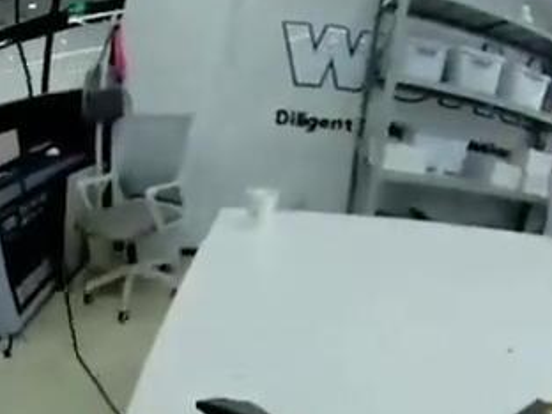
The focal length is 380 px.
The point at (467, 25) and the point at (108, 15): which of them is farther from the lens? point at (108, 15)
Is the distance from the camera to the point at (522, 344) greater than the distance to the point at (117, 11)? No.
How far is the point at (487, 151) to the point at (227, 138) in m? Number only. 1.92
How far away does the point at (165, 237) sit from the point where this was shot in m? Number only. 2.31
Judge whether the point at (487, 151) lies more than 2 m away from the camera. Yes.
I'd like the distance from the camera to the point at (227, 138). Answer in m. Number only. 2.57
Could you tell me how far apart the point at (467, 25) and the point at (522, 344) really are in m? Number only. 2.44
